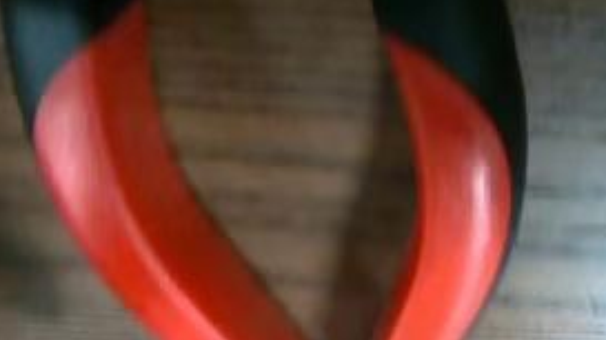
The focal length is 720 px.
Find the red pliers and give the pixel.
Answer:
[123, 210]

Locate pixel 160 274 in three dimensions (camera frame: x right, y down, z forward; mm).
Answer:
(-15, 12, 86)

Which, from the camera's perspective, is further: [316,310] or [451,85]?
[316,310]

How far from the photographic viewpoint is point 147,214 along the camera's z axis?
0.276 ft

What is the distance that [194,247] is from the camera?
0.091 metres

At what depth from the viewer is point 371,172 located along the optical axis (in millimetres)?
88

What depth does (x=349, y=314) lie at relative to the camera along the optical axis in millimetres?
103

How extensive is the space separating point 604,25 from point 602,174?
0.020 meters

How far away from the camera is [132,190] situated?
0.082m

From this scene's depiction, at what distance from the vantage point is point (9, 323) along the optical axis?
0.117 m

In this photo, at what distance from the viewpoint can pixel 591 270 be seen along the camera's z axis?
9.1 centimetres

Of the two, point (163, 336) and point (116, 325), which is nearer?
point (163, 336)

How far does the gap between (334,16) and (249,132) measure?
0.019m

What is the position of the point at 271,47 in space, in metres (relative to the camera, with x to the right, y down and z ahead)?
(-0.003, -0.013, 0.080)

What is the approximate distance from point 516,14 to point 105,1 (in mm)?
40

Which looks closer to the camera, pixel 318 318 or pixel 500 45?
pixel 500 45

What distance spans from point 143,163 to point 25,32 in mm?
19

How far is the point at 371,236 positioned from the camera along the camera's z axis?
94 mm
